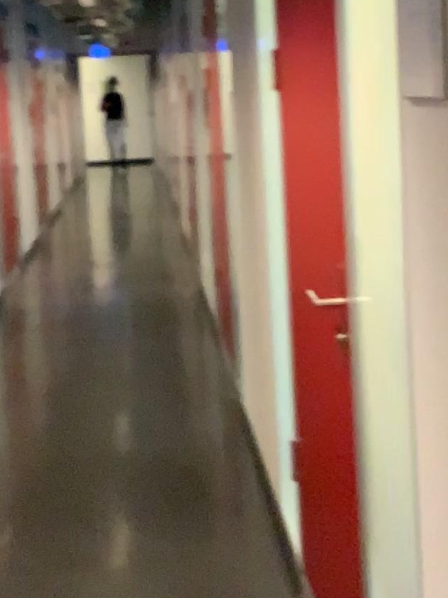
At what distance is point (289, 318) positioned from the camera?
3222 mm

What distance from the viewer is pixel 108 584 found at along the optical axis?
3.67m

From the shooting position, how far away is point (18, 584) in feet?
12.2

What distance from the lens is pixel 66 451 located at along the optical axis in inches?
193

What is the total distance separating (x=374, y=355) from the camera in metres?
2.05

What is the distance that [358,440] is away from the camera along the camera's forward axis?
86.2 inches

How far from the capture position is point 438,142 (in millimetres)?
1580

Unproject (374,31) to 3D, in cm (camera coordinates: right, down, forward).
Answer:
(25, -43, 184)

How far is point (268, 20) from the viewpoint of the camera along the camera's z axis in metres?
2.75

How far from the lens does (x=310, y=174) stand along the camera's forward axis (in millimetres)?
2994
